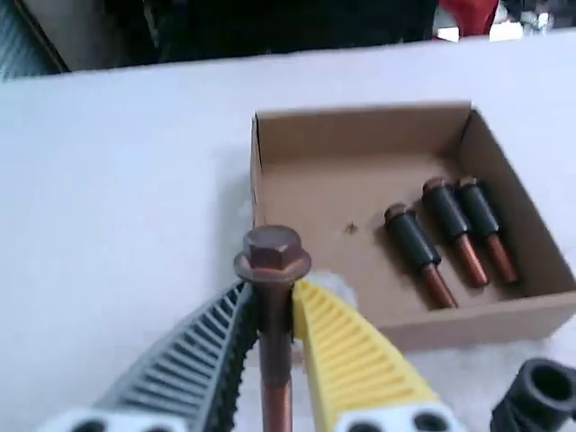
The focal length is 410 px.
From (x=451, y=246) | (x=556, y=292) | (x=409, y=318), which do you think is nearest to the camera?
(x=409, y=318)

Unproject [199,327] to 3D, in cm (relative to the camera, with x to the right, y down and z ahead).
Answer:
(-2.1, 2.6, 9.7)

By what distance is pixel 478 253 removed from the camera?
0.814 feet

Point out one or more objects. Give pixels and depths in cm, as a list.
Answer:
- bolt [272,261]: 10.4 cm
- cardboard box [360,121]: 27.5 cm

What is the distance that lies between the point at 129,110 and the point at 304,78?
0.543 feet

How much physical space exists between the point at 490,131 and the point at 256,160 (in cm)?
15.0

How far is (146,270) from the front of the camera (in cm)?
25.9

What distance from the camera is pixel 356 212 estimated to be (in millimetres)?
278

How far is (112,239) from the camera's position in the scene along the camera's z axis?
0.276m

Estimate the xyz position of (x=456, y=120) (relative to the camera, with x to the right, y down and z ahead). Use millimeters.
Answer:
(115, -66, 279)

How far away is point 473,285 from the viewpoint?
0.783 feet

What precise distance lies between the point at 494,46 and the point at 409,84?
4.39 inches

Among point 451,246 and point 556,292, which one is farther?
point 451,246

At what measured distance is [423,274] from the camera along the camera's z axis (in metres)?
0.233

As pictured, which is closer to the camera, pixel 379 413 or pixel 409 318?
pixel 379 413

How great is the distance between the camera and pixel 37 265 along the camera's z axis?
0.869 ft

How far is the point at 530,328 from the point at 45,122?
40.2cm

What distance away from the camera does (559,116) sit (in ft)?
1.109
